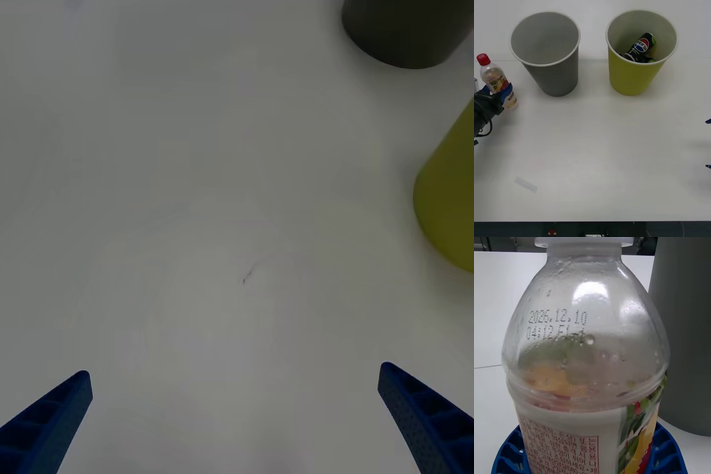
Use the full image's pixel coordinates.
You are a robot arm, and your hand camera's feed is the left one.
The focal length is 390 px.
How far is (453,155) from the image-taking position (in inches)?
13.73

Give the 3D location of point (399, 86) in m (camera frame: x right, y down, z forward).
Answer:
(0.204, -0.188, 0.502)

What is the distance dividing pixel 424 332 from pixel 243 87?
1.071ft

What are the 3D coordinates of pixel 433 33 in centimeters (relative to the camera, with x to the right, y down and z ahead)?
(22.9, -23.7, 47.0)

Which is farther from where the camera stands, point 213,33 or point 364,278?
point 213,33

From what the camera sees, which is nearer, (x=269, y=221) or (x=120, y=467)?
(x=120, y=467)

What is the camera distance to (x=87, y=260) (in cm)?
34.2

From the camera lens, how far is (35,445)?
104 millimetres

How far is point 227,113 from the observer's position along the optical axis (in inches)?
17.30

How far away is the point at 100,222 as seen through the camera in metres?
0.361

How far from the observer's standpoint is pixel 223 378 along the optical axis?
0.311 m

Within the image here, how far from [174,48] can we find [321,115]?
188mm

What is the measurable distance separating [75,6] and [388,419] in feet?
1.848

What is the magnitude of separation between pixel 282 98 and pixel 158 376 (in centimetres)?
33.6

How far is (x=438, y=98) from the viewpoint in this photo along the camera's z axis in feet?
1.641

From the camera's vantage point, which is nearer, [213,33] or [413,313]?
[413,313]

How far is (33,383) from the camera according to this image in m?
0.288
